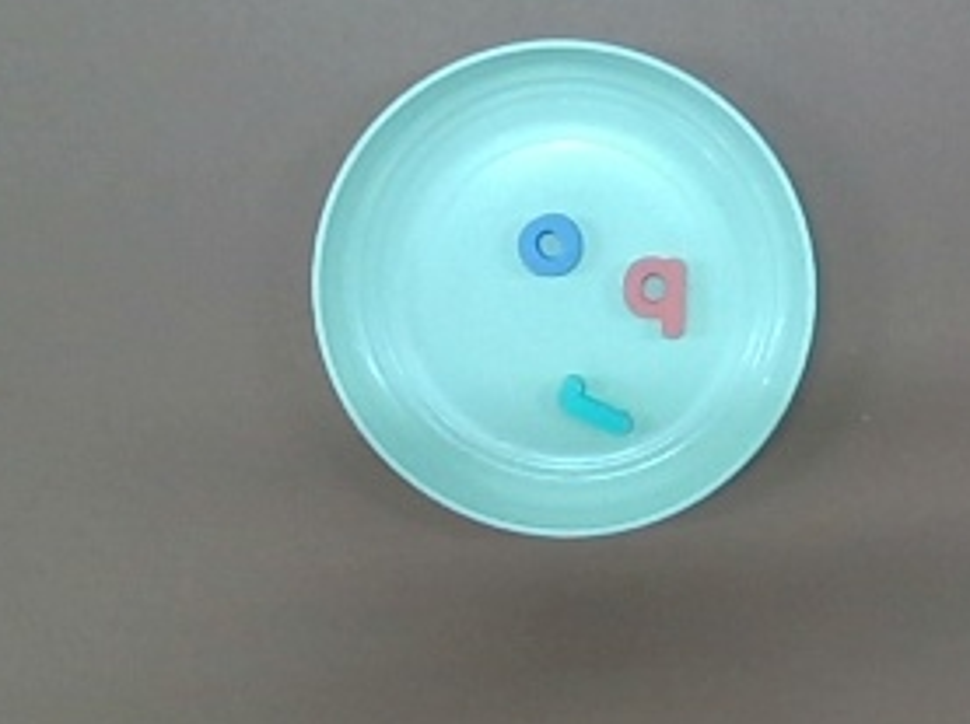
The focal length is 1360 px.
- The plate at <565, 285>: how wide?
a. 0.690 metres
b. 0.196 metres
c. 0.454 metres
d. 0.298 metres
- b
